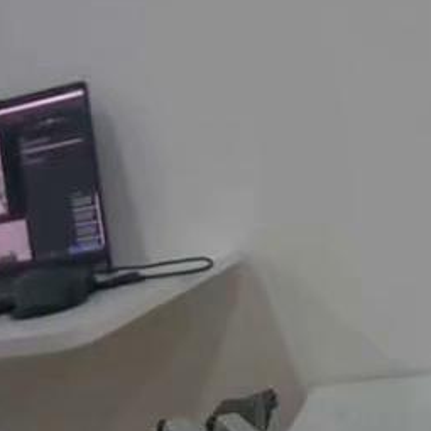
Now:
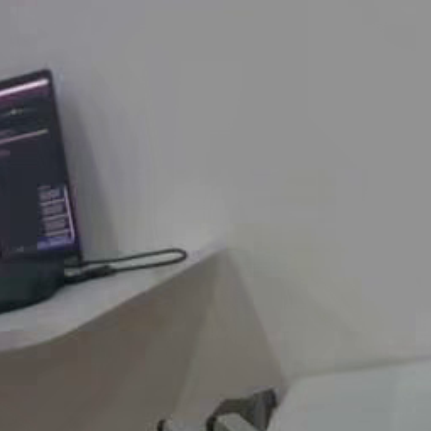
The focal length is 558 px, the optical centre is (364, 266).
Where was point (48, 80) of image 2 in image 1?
[83, 91]
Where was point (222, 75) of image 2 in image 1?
[250, 88]
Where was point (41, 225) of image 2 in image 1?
[73, 231]
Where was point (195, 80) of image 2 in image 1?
[224, 93]
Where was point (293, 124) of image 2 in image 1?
[318, 137]
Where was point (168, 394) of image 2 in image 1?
[189, 398]
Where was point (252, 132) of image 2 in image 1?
[278, 145]
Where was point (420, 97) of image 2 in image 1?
out of view
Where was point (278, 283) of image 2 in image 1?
[299, 292]
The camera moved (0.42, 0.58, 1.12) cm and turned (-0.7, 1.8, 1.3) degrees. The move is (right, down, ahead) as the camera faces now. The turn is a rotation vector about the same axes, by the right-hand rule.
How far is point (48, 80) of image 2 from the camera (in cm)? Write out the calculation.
In image 1: (83, 91)
Lens distortion: small
Corrected for the turn = (83, 91) rotated by (0.7, -1.8, -1.3) degrees = (55, 87)
Parallax in x = 55 − 48 = 7 px, too small to triangulate
Depth by eye ≈ 72.1 cm
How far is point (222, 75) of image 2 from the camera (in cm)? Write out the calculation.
In image 1: (250, 88)
Lens distortion: small
Corrected for the turn = (250, 88) rotated by (0.7, -1.8, -1.3) degrees = (227, 82)
Parallax in y = 82 − 75 = 7 px, too small to triangulate
Depth by eye ≈ 70.3 cm
